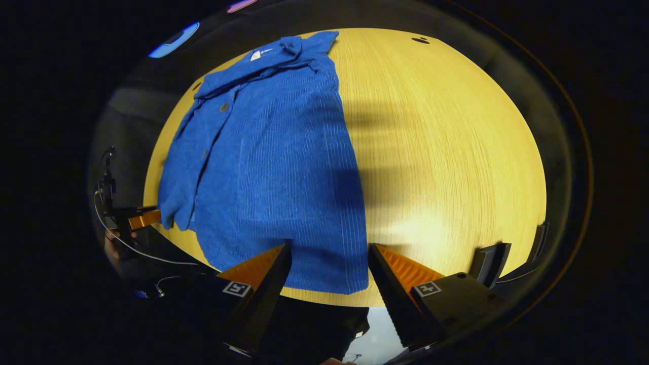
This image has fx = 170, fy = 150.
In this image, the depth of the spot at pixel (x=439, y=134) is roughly 144mm.
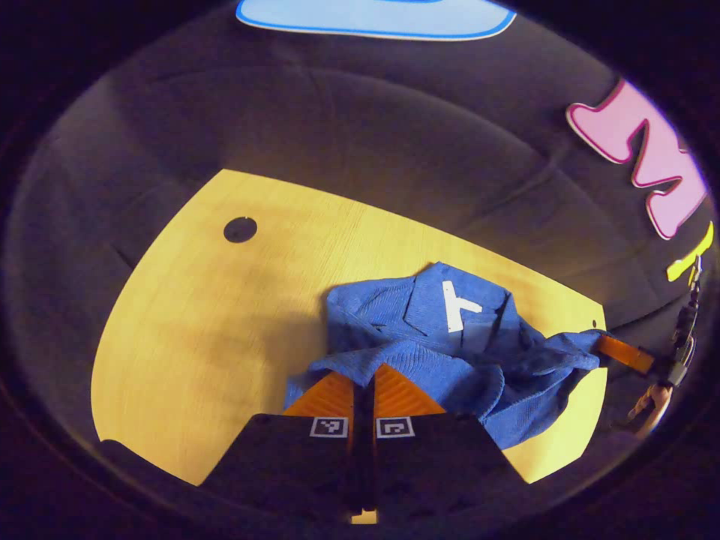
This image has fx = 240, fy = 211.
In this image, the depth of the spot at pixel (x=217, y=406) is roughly 230mm.
